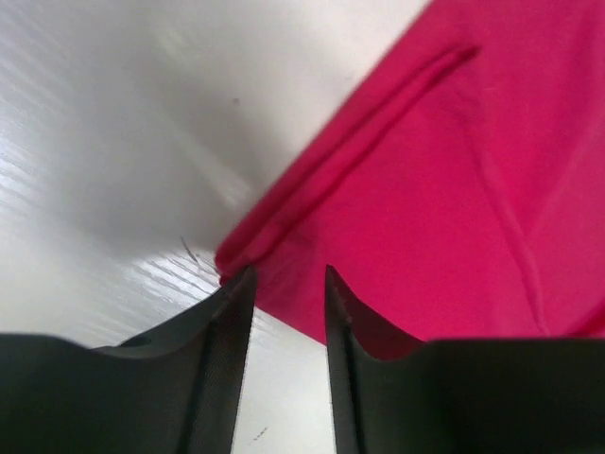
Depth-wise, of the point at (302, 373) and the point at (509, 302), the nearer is the point at (302, 373).
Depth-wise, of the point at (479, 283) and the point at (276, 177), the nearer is the point at (276, 177).
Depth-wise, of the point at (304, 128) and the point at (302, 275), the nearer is the point at (304, 128).
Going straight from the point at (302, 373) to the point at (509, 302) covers 6 in.
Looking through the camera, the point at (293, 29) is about 5 in away.
